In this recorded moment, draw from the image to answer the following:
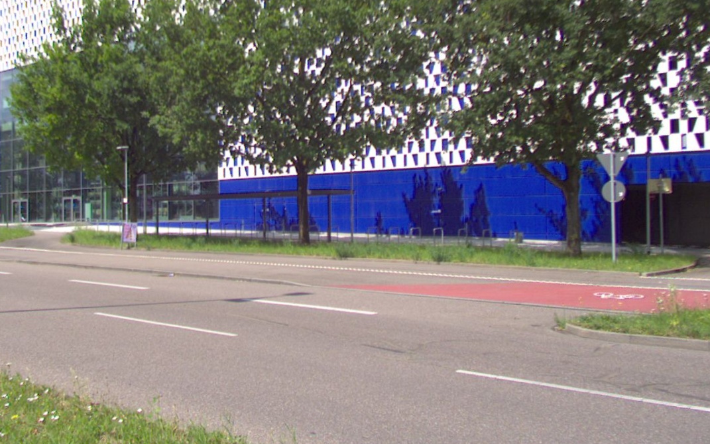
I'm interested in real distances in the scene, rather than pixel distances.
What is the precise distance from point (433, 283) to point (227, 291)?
5285 mm

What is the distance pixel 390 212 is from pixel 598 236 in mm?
11613

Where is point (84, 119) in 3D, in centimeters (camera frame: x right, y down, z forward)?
(-1386, -510, 3223)

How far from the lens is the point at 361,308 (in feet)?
39.9

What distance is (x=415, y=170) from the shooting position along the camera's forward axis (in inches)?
1635

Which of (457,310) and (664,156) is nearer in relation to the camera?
(457,310)

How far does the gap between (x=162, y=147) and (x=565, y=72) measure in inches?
753

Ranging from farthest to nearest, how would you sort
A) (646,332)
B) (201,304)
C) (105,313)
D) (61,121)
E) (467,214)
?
(467,214) > (61,121) > (201,304) > (105,313) > (646,332)

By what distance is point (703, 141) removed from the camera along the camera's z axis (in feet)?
140

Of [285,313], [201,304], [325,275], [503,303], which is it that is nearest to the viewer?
[285,313]

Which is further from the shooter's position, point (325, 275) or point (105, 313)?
point (325, 275)

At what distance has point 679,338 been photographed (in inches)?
365

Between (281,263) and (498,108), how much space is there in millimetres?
8391

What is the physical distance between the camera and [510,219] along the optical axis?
3900cm

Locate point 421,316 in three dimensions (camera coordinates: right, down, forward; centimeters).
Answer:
(104, 150, 1126)

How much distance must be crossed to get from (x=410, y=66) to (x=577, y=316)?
14.5 meters

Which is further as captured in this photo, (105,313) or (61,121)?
(61,121)

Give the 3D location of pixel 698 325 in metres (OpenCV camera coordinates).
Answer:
(4.31, 1.27, 9.42)

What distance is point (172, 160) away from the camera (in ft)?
122

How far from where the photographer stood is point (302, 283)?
16.9m

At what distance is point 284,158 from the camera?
26955mm

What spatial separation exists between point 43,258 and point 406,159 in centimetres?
2310

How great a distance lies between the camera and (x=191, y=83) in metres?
27.0
